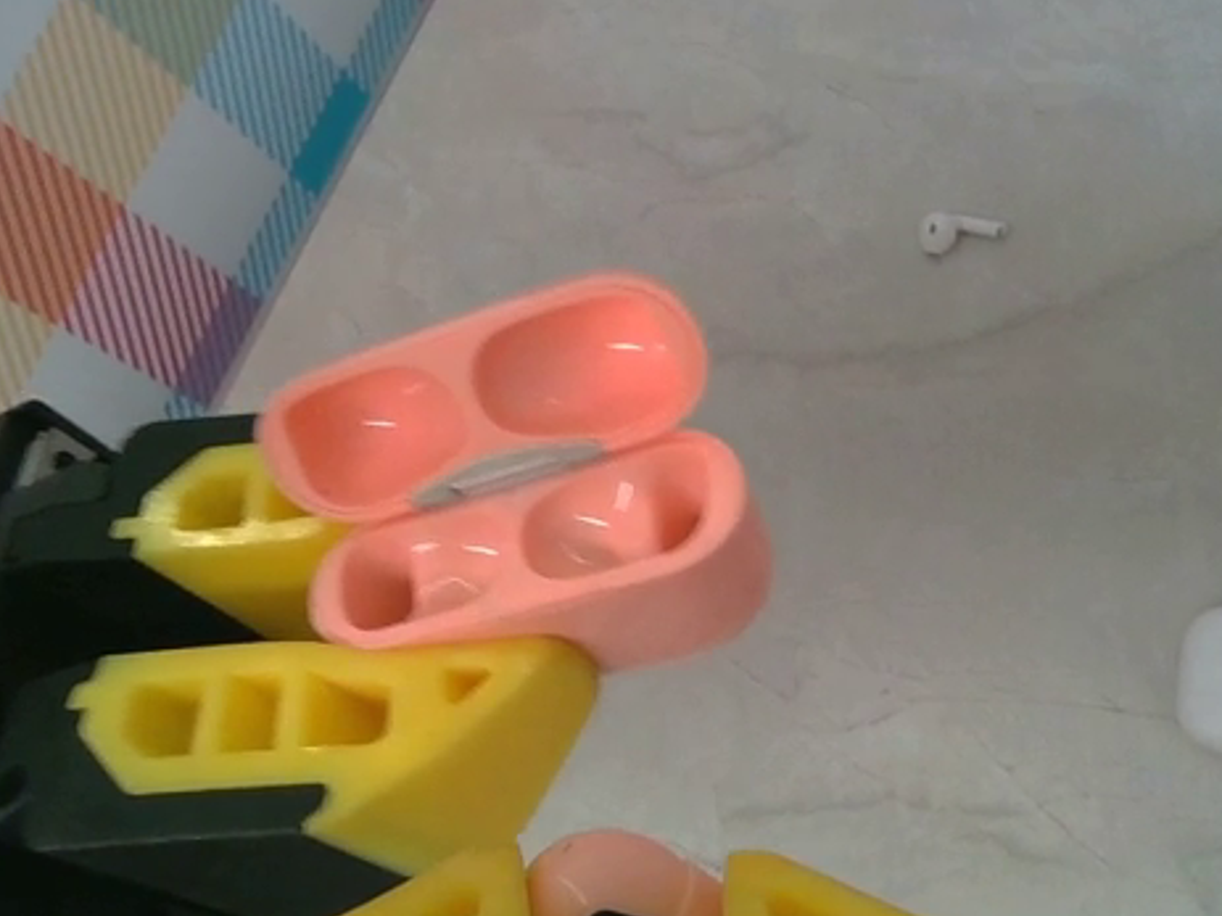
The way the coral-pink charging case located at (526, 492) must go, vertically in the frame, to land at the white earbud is up.
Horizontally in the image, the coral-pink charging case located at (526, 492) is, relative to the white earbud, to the left.
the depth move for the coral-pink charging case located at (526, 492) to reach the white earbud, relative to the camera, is farther
